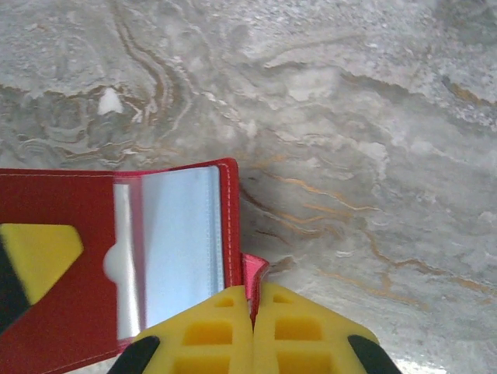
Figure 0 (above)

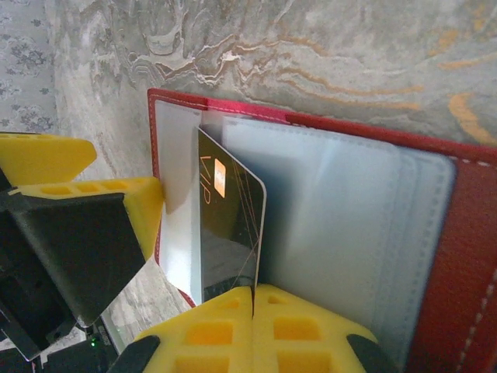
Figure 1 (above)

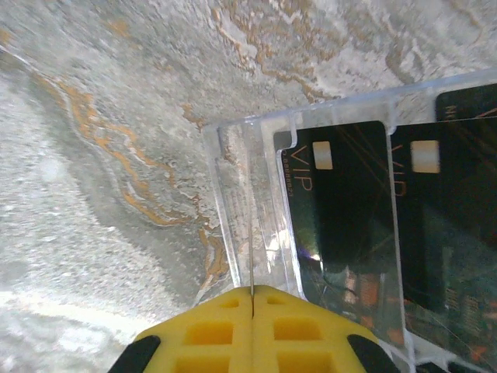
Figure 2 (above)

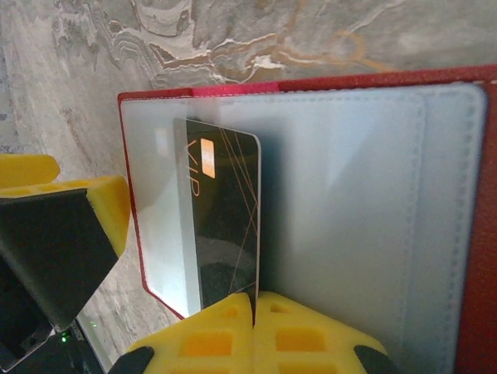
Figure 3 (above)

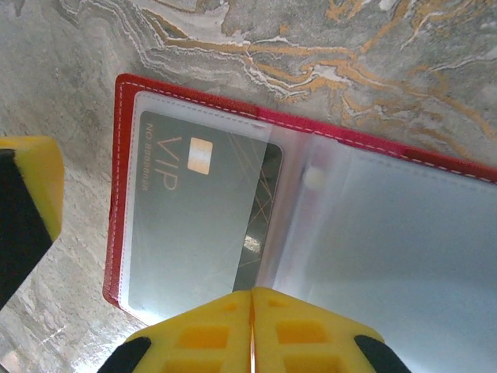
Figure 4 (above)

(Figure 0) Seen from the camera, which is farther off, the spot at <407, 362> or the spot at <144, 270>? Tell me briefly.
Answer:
The spot at <144, 270>, by depth.
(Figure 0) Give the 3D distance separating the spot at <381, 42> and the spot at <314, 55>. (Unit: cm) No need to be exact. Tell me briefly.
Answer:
Looks like 3 centimeters.
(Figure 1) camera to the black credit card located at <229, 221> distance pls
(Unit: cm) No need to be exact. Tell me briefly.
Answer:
Maybe 11 centimeters.
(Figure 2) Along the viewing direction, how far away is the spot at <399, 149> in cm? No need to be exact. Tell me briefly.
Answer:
Looks like 10 centimeters.
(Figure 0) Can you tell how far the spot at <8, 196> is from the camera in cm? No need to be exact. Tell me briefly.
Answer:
Depth: 14 centimeters.
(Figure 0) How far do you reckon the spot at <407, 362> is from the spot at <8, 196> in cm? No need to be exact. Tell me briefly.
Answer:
Close to 19 centimeters.
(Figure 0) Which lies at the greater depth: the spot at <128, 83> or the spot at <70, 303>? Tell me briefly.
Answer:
The spot at <128, 83>.
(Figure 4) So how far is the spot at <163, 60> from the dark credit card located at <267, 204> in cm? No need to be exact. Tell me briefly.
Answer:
Around 6 centimeters.
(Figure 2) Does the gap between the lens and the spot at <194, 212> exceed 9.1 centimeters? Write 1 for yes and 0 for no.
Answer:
1
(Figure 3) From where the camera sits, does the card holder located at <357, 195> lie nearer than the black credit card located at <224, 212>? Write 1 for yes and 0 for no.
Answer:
1
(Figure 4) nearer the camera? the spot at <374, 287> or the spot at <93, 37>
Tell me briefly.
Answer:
The spot at <374, 287> is closer.
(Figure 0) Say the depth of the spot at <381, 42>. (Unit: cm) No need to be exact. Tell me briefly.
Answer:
The depth is 13 centimeters.
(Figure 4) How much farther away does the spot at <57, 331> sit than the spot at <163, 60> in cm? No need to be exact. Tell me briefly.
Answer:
About 8 centimeters.
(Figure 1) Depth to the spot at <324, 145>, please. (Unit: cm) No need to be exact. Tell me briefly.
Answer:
I'd estimate 8 centimeters.
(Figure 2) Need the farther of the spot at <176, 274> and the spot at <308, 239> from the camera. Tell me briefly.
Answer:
The spot at <176, 274> is further away.
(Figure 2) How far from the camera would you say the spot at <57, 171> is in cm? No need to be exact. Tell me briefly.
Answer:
I'd estimate 15 centimeters.
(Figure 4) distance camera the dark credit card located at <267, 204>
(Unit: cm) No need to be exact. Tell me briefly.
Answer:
I'd estimate 10 centimeters.
